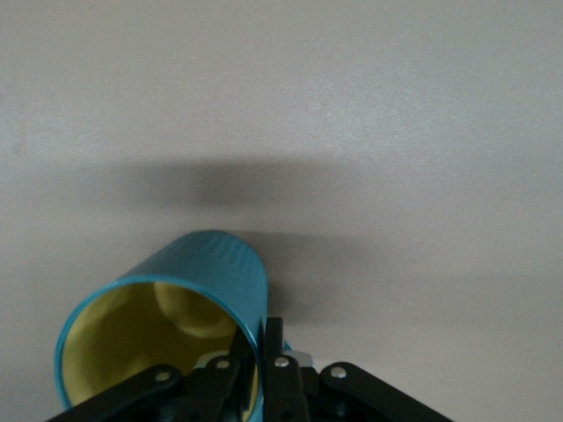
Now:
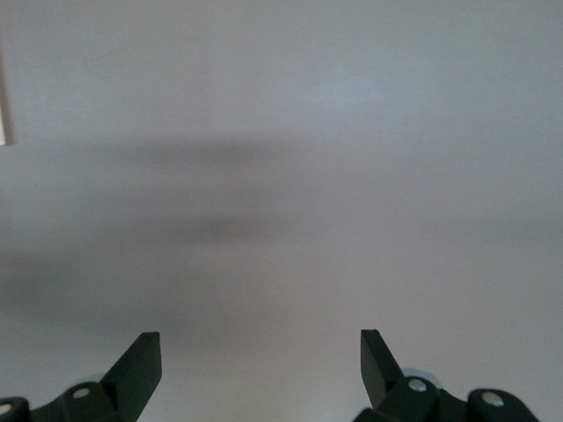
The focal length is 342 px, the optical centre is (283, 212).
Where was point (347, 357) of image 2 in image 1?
out of view
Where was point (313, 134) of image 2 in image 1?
[184, 164]
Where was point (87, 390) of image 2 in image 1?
on the gripper
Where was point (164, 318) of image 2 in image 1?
out of view
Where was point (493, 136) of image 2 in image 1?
[547, 160]
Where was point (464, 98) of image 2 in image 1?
[484, 85]
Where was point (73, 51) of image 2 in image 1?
out of view
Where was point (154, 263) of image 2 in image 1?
out of view
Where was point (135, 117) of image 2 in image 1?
out of view
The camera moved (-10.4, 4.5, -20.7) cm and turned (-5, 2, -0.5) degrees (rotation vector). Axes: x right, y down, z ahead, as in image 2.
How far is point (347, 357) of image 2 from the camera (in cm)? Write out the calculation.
In image 1: out of view, so can't triangulate
Depth by eye ~ 49.0 cm
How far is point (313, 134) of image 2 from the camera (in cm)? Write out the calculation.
In image 1: (184, 164)
Lens distortion: small
Without the rotation = (184, 164) rotated by (5, -2, 0.5) degrees = (170, 131)
Disparity in x = 170 - 313 = -143 px
Pixels from centre = 170 - 283 = -113 px
Depth = (focal length * move right - pixels from centre * move ahead) / disparity = (342 * (-10.4) - (-113) * (-20.7)) / (-143) = (-3556.8 - 2339.1) / (-143) = -5895.9 / (-143) = 41.2 cm
